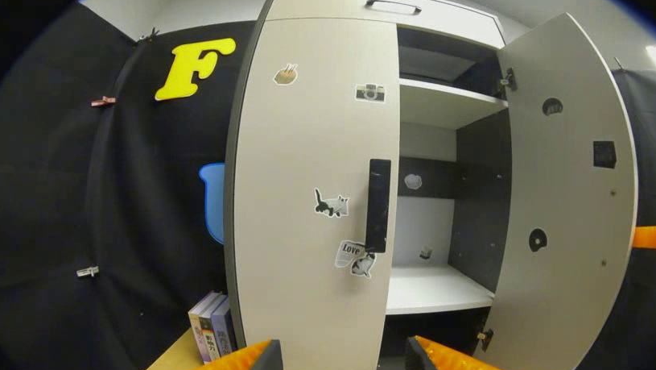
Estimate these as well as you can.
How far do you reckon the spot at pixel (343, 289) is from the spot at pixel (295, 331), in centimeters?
13.1 cm
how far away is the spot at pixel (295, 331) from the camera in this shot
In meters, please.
0.383 m
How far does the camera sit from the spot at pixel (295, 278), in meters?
0.384 m
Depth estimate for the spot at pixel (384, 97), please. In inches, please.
15.7 in
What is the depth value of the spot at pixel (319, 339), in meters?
0.383 m
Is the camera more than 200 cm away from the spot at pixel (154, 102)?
no
